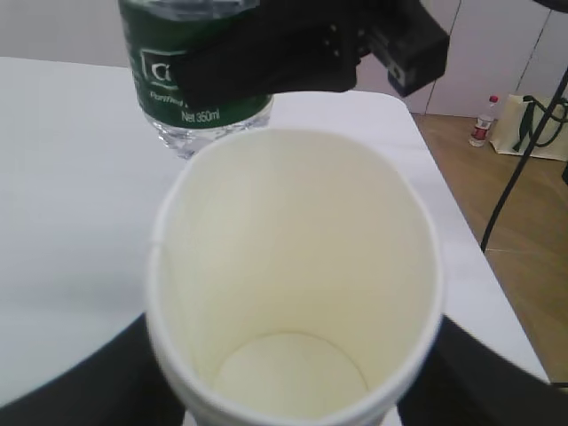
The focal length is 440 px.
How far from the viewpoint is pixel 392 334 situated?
0.359 feet

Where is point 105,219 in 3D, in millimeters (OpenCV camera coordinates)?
(-120, 14, 293)

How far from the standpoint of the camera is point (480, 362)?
0.245ft

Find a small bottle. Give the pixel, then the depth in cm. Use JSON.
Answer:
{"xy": [483, 120], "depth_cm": 210.1}

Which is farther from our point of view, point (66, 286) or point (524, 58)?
point (524, 58)

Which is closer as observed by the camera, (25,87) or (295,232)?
(295,232)

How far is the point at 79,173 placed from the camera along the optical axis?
0.33 metres

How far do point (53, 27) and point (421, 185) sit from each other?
82.0 cm

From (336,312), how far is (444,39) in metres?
0.10

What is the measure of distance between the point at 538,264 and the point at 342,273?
153.9cm

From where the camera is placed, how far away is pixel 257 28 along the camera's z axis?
0.505 feet

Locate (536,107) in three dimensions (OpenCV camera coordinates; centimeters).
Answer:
(115.5, -41.6, 201.8)

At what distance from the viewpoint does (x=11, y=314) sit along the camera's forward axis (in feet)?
0.74

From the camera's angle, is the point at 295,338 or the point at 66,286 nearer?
the point at 295,338

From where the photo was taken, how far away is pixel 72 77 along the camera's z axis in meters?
0.47

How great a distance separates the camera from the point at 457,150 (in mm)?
2027

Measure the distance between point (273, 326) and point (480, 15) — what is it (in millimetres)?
2268

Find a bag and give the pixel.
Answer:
(532, 123)

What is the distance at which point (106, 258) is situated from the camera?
26.5 cm
